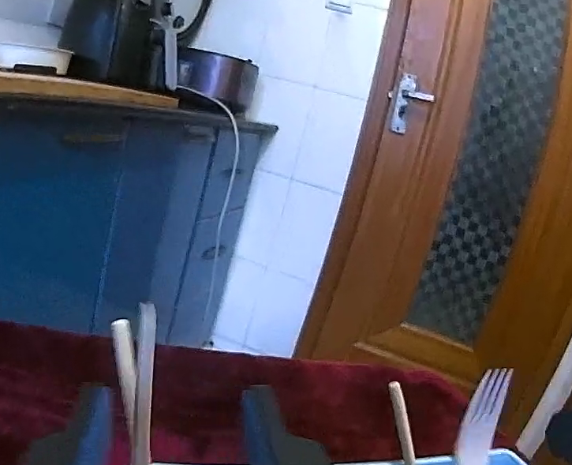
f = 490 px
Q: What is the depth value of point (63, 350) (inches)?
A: about 14.3 in
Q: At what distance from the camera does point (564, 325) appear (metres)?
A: about 1.360 m
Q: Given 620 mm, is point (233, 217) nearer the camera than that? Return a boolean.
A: false
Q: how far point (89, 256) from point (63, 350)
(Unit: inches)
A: about 17.1 in
